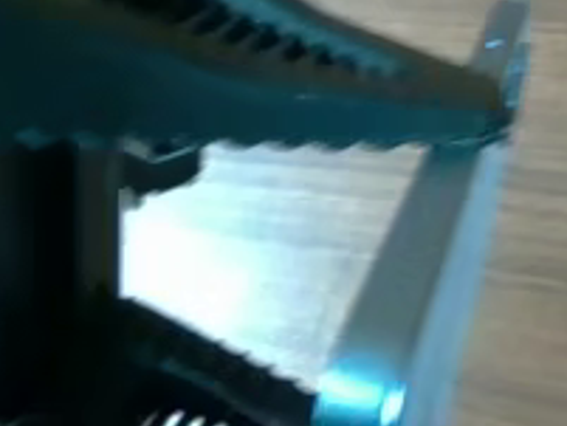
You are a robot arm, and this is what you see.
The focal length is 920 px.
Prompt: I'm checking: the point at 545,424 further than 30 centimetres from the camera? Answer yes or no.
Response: yes

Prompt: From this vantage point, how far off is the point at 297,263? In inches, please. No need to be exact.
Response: about 19 inches

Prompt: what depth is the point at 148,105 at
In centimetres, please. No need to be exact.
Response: about 13 centimetres

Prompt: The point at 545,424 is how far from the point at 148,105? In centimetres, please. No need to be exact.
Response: about 34 centimetres

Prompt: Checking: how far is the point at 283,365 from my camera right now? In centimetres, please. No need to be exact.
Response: about 46 centimetres

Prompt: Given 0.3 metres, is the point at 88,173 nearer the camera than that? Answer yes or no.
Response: yes

